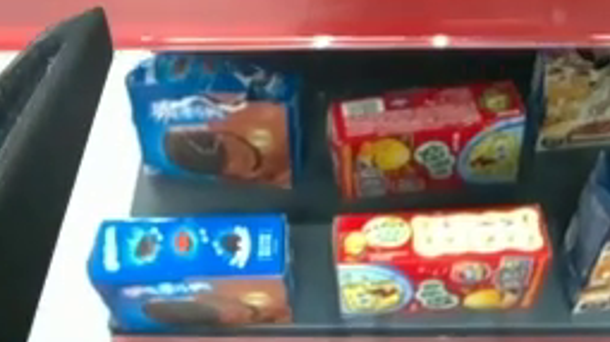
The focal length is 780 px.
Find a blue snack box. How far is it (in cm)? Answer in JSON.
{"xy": [190, 271], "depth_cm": 52.0}
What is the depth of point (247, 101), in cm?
59.4
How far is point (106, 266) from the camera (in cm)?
52.4
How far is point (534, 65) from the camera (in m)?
0.603
